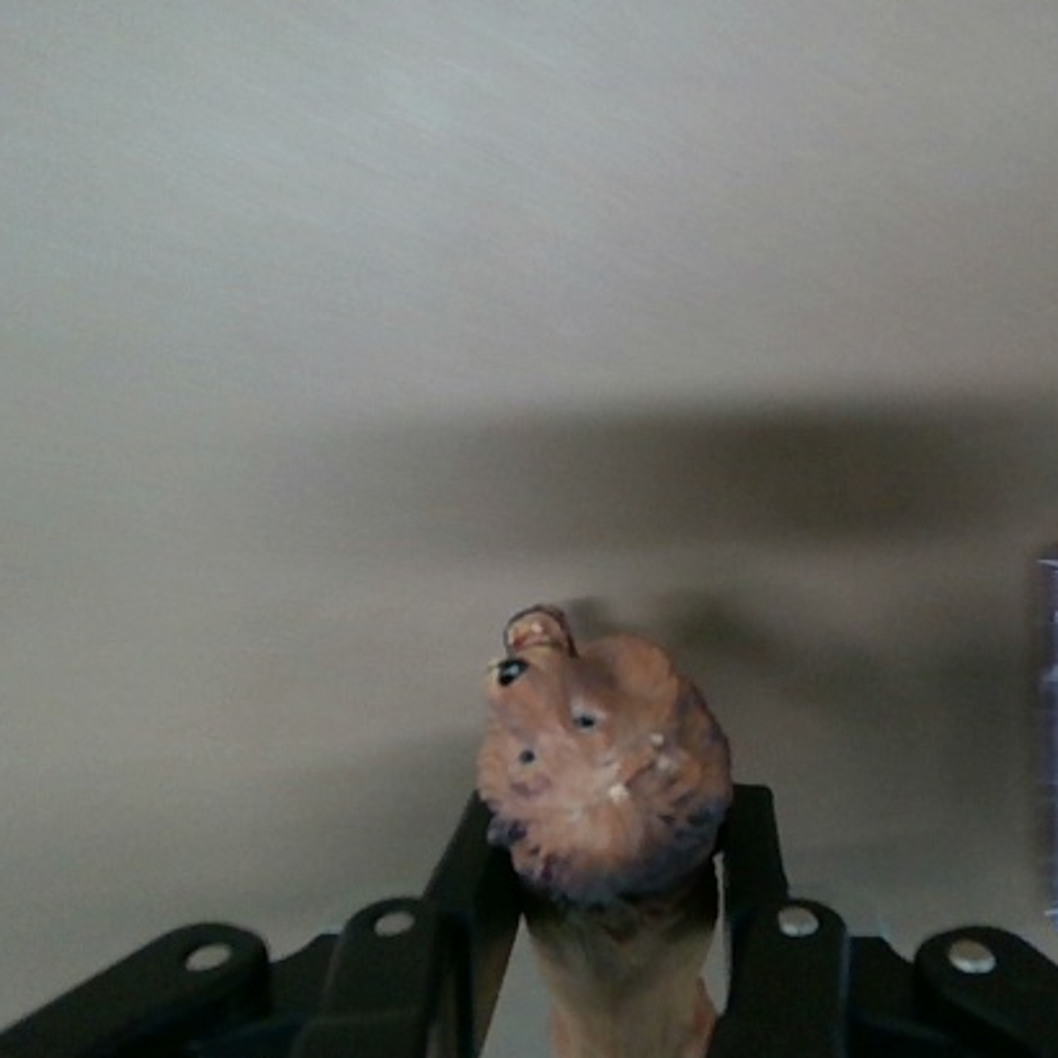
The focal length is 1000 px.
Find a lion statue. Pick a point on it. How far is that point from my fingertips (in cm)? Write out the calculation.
Where the fingertips would meet: at (618, 846), depth ≈ 16.4 cm
Lion statue: at (599, 780), depth ≈ 13.1 cm
Forward = object depth - fingertip depth = 13.1 - 16.4 = -3.3 cm
Right of the fingertips ≈ 0.0 cm
Down from the fingertips ≈ -2.1 cm
Total distance = √(forward² + right² + down²) = √((-3.3)² + 0.0² + (-2.1)²) = 3.9 cm
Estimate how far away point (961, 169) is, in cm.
19.3
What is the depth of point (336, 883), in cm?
21.7
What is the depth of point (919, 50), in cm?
18.9
